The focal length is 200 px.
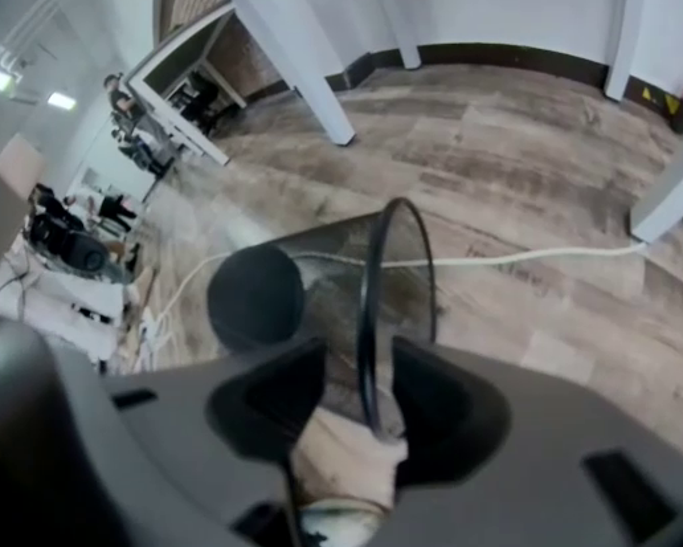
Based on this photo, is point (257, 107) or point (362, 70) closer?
point (362, 70)

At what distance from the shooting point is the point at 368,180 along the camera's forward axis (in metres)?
0.432

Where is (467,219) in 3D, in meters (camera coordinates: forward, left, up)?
(0.300, -0.221, 0.090)

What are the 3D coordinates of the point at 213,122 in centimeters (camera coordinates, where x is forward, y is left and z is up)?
(175.8, 158.0, 173.3)

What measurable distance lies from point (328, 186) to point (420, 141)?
26.1 centimetres

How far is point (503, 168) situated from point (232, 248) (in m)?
0.766

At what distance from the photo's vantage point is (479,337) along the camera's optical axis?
24.9cm

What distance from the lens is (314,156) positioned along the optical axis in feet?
1.879

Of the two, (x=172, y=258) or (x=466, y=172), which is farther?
(x=172, y=258)

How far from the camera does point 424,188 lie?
1.173ft

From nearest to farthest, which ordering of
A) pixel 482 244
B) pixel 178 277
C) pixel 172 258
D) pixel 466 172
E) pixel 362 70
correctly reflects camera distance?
pixel 482 244, pixel 466 172, pixel 362 70, pixel 178 277, pixel 172 258

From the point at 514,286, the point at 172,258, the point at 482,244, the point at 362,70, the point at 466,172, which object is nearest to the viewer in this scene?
the point at 514,286

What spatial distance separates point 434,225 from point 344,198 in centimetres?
22.3

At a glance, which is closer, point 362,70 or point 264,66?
point 362,70

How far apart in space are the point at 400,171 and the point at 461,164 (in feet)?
0.440

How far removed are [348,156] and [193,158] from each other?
2.427 metres

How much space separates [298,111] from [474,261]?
3.442ft

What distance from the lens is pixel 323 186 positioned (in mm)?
500

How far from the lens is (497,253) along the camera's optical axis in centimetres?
26.4

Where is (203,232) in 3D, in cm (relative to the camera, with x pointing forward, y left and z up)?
(79.8, 63.0, 16.7)

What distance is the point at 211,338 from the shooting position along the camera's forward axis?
529 millimetres

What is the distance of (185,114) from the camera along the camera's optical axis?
1579 millimetres

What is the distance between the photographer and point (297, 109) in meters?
0.830
